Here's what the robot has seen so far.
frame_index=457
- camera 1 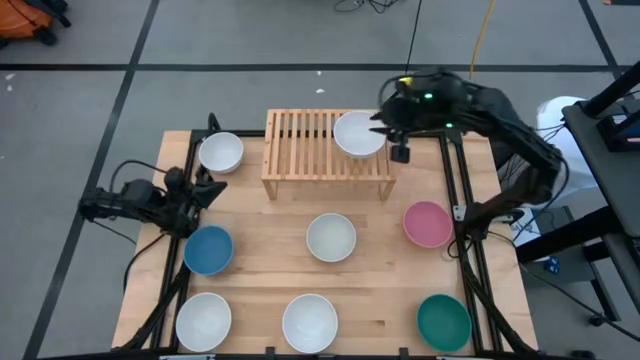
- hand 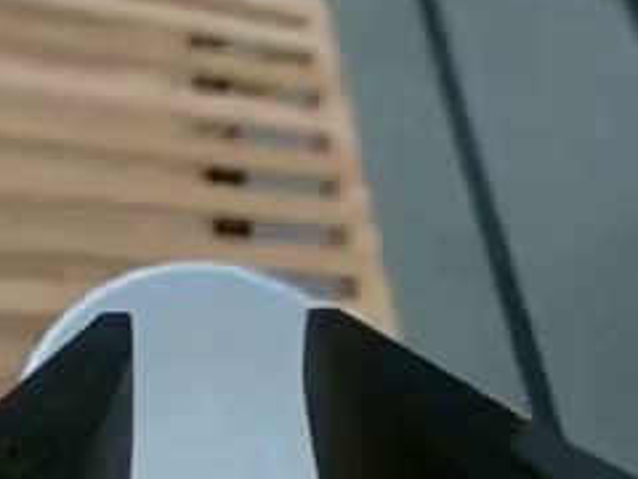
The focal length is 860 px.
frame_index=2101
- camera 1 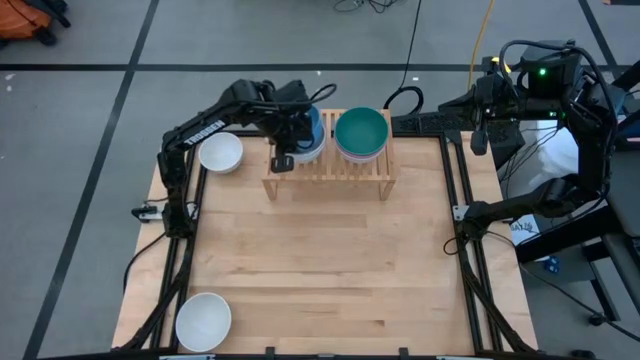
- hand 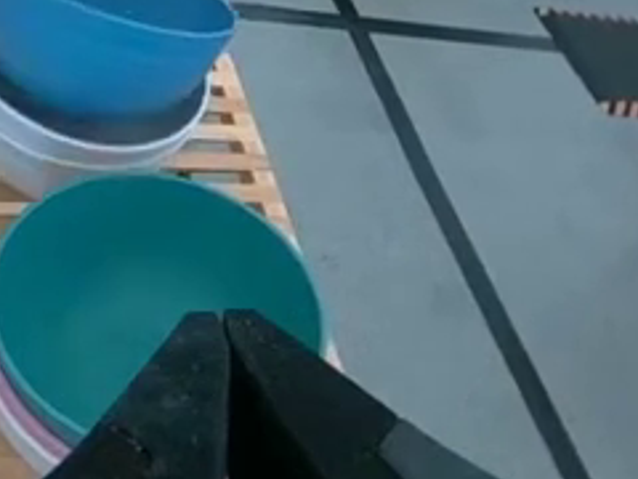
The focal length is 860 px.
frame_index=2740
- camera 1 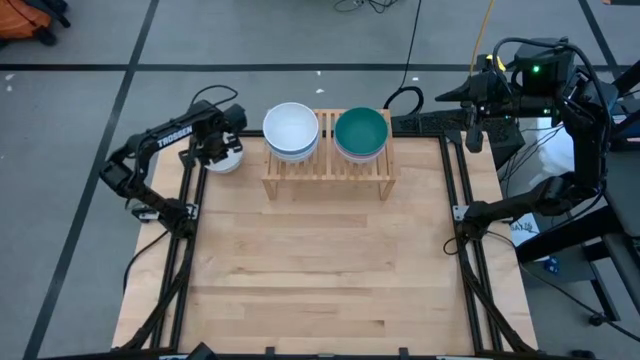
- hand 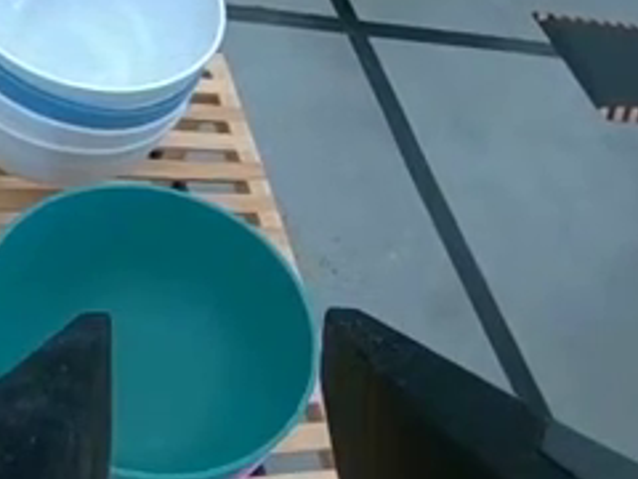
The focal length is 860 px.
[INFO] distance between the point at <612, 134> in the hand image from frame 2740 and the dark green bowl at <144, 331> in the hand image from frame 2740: 260 centimeters
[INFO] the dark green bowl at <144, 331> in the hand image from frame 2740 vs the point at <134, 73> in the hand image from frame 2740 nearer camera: The dark green bowl at <144, 331> in the hand image from frame 2740
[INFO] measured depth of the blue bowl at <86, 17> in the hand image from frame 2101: 40 centimeters
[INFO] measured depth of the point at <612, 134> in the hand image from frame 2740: 281 centimeters
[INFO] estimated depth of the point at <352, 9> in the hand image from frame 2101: 266 centimeters
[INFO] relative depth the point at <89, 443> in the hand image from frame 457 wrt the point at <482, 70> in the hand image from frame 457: -222 centimeters
